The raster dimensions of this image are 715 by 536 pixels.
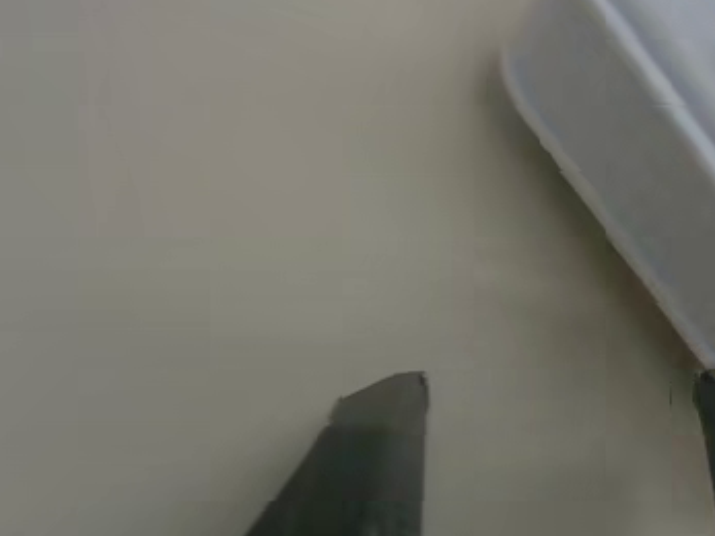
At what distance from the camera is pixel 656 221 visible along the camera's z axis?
0.108m

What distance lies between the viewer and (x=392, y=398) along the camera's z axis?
0.276ft

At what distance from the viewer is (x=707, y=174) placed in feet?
0.323

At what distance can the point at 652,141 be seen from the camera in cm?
10.4

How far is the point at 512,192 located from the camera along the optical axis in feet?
0.420

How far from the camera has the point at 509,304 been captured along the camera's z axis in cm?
11.8

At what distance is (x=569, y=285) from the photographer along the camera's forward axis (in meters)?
0.123

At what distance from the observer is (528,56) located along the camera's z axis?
0.117 m
